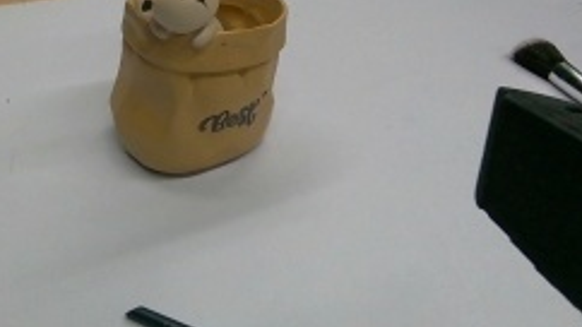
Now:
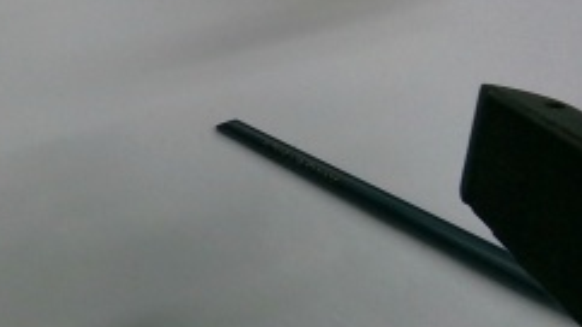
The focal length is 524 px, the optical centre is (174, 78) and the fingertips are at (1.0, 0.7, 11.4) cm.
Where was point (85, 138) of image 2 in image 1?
out of view
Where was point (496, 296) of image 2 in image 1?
out of view
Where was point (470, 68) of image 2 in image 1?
[332, 246]
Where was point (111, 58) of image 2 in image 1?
[39, 261]
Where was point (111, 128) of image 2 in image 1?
[36, 322]
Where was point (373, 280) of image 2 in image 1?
out of view
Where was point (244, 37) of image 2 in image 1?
[149, 236]
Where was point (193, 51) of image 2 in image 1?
[107, 250]
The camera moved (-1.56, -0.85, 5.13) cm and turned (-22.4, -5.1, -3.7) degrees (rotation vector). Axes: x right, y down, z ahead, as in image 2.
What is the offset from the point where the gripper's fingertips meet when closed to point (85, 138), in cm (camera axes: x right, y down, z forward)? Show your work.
Same point in image 1: out of view, so can't triangulate
Depth by eye ≈ 15.7 cm
Right of the camera = (x − centre x) × depth / focal length = (85 − 174) × 15.7 / 524 = -2.7 cm
Down from the camera = (y − centre y) × depth / focal length = (138 − 78) × 15.7 / 524 = 1.8 cm
Offset = (right, down, depth) − fingertips = (-2.7, 1.8, 15.7) − (1.0, 0.7, 11.4) = (-3.7, 1.1, 4.3) cm
Would the fingertips close on that exact spot? no
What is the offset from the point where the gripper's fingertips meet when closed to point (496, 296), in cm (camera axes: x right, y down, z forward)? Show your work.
Same point in image 1: out of view, so can't triangulate
Depth by eye ≈ 13.6 cm
Right of the camera ≈ 8.5 cm
Down from the camera ≈ 5.8 cm
Offset = (right, down, depth) − fingertips = (8.5, 5.8, 13.6) − (1.0, 0.7, 11.4) = (7.5, 5.1, 2.2) cm
Would the fingertips close on that exact spot? no
